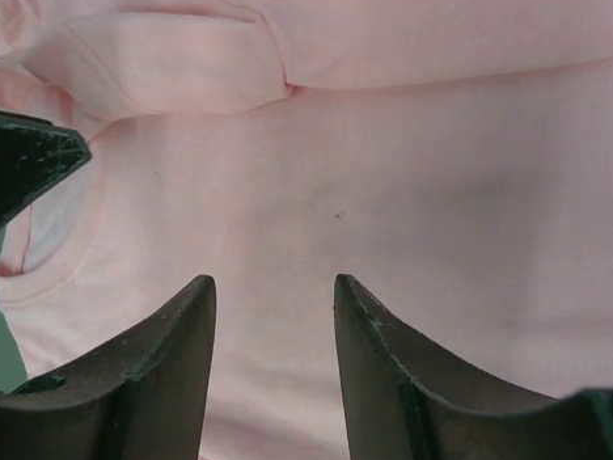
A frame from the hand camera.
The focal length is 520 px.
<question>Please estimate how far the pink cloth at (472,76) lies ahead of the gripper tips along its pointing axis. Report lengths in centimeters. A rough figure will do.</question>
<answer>5</answer>
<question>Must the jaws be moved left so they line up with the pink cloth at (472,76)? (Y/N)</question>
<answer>N.</answer>
